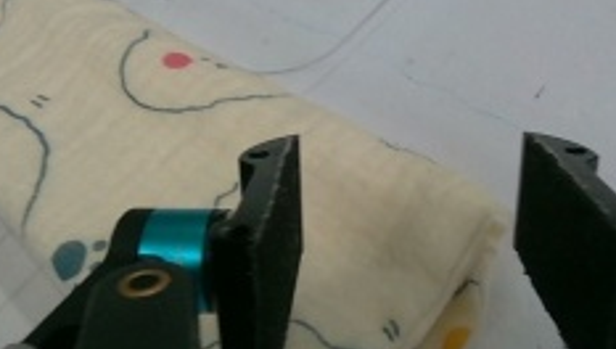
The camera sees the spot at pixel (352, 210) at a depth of 4.8 inches.
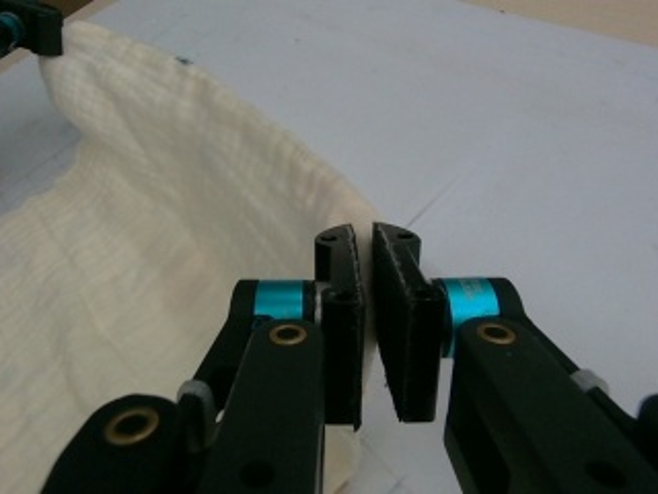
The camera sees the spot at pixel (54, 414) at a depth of 8.1 inches.
